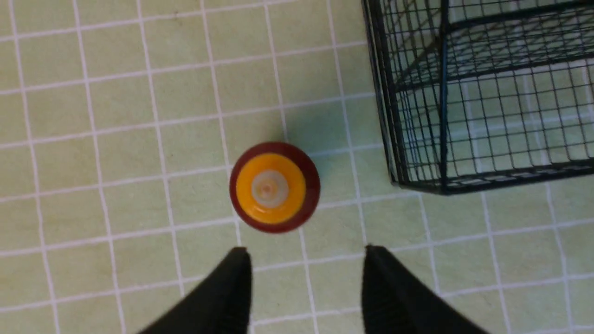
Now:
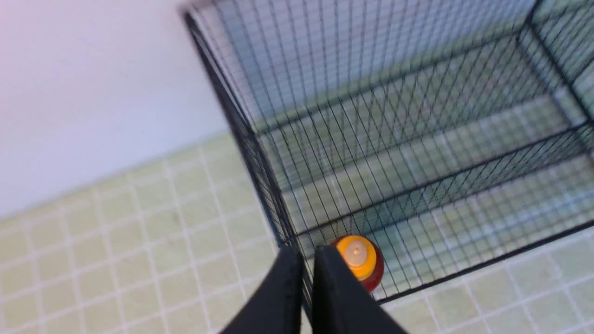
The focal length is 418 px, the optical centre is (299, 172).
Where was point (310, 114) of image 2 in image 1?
out of view
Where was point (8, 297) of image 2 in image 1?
out of view
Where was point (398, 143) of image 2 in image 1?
out of view
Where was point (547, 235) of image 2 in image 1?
out of view
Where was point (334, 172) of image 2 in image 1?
out of view
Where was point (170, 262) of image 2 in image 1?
[175, 51]
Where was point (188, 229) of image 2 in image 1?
[209, 7]
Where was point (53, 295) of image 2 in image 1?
out of view
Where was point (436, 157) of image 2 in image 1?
out of view
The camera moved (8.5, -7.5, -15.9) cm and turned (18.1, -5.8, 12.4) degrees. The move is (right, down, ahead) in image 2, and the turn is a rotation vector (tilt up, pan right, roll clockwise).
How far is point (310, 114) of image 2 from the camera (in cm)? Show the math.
Same point in image 1: out of view, so can't triangulate
Depth ≈ 52.8 cm
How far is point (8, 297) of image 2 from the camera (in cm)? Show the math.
Same point in image 1: out of view, so can't triangulate
Depth ≈ 51.1 cm
